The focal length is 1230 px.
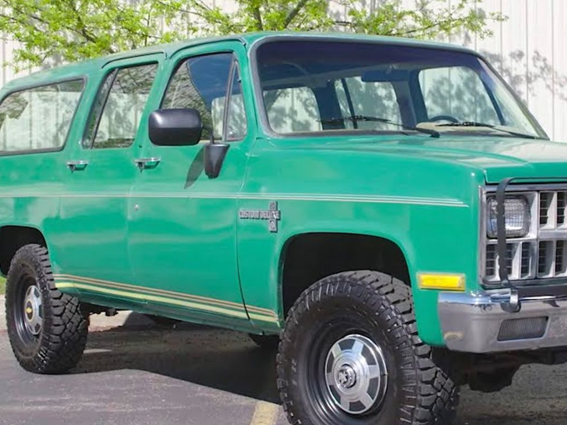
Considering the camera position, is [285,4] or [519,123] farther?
[285,4]

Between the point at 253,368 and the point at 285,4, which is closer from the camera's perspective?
the point at 253,368

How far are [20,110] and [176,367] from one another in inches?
80.8

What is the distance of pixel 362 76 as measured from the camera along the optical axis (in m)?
6.44

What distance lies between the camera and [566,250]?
493cm

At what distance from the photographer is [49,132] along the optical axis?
8.04 metres

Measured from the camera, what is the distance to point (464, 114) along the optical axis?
6.52 metres

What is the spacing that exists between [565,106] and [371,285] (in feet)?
37.1

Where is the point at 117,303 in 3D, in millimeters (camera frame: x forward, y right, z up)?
(7256, -966, -534)

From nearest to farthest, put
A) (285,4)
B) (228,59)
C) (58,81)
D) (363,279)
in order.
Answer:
1. (363,279)
2. (228,59)
3. (58,81)
4. (285,4)

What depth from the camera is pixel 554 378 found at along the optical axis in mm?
7702

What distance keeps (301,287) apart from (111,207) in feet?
5.29

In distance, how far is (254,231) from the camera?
582 centimetres

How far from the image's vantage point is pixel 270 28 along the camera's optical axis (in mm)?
13478

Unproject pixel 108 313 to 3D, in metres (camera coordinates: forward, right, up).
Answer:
(8.17, -1.14, -0.66)

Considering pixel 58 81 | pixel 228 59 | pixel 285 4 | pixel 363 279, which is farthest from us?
pixel 285 4

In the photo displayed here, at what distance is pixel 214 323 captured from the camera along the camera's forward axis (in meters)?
6.37

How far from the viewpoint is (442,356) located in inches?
197

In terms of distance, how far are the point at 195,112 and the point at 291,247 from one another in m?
0.90

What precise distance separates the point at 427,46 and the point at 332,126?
98 centimetres

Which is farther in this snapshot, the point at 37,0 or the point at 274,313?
the point at 37,0

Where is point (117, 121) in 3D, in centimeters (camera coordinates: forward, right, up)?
(732, -97, 53)

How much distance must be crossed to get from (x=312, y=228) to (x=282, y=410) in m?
1.76
